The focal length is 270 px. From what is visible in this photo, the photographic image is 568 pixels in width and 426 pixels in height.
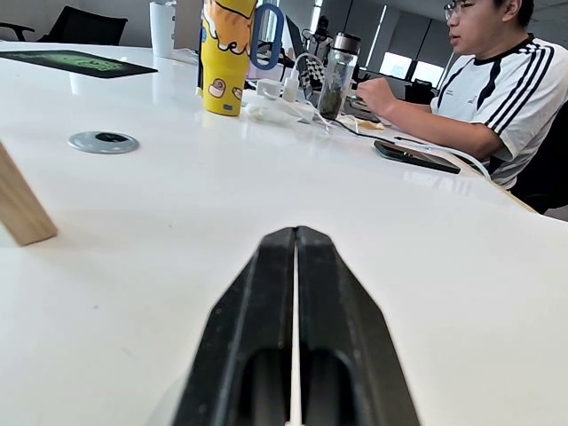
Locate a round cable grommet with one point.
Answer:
(102, 142)

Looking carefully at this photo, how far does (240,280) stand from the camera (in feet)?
0.226

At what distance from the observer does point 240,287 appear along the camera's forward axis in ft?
0.218

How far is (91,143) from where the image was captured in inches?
10.49

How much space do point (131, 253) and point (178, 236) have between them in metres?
0.030

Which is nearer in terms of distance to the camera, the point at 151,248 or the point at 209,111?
the point at 151,248

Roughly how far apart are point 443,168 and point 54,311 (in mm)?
575

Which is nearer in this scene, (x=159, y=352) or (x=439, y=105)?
(x=159, y=352)

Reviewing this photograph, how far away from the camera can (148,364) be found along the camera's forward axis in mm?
111

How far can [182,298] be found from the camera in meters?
0.142

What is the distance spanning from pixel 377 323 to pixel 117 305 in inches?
4.96

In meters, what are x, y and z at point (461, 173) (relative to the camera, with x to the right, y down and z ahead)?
(0.338, -0.102, 0.528)

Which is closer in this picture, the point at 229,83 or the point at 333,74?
the point at 229,83

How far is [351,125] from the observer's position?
2.303 ft

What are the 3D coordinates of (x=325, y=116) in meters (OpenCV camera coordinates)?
(0.092, -0.275, 0.678)

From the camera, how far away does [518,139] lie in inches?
29.38

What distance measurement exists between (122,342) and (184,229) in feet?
0.290

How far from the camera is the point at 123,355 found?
0.369ft
